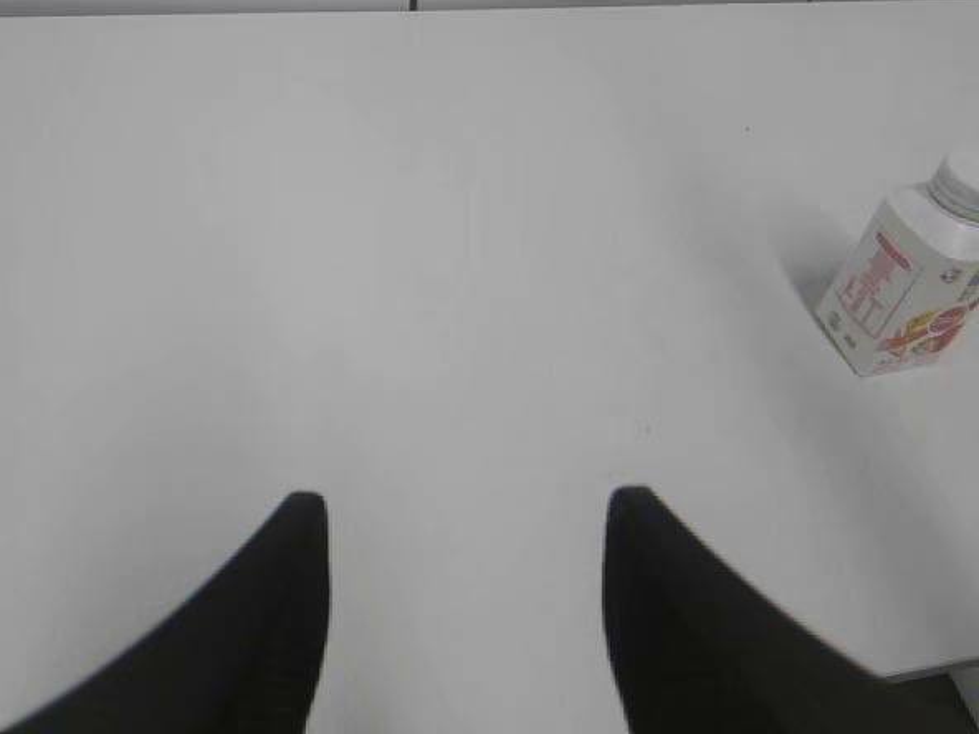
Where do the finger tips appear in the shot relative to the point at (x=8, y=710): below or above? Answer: above
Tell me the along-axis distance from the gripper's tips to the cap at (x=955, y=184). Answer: 28.9 centimeters
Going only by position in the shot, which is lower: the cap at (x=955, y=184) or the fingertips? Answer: the fingertips
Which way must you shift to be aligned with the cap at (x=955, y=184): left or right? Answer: right
